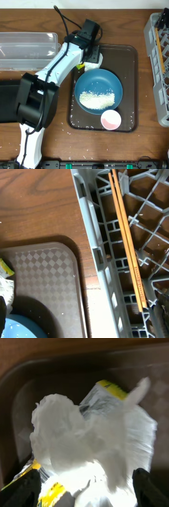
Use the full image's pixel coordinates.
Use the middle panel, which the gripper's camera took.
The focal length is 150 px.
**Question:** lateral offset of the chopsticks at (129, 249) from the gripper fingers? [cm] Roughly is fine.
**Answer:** For the fingers to line up with the chopsticks at (129, 249), the hand should shift 8 cm right.

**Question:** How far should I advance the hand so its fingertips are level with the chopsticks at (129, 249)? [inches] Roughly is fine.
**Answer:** The gripper's remaining advance to be level with the chopsticks at (129, 249) is 6 in.

